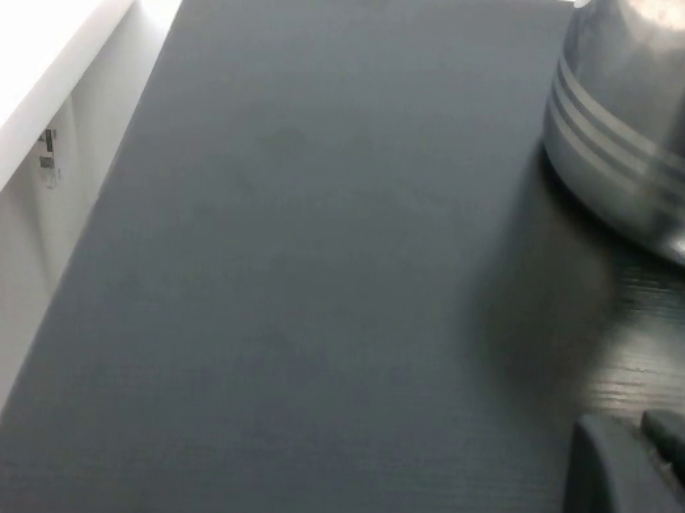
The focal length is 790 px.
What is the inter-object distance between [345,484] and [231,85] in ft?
0.886

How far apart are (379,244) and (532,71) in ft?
0.686

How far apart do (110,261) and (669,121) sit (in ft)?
0.788

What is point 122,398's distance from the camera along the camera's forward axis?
0.910ft

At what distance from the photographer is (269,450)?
0.873 ft

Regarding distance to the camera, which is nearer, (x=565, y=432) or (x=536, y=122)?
(x=565, y=432)

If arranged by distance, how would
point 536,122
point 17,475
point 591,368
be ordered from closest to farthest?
point 17,475 → point 591,368 → point 536,122

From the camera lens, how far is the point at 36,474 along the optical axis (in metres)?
0.252

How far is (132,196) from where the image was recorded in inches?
14.46

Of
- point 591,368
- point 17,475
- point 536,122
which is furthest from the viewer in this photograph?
point 536,122

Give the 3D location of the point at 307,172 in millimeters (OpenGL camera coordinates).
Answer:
(-18, 42, -395)

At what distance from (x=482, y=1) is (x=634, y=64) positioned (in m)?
0.265

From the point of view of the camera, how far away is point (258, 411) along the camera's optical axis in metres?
0.278

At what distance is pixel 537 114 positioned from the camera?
0.459 meters

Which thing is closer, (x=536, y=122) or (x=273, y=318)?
(x=273, y=318)

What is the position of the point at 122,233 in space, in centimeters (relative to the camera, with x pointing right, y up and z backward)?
(-9.7, 1.0, -34.6)

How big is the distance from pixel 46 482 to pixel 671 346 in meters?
0.241

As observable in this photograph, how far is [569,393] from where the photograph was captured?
0.299 m

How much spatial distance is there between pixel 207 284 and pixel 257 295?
21mm

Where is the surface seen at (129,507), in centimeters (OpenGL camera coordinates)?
(-6.7, -7.9, -24.6)

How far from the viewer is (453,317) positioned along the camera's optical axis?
12.75 inches

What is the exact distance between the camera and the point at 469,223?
375 mm
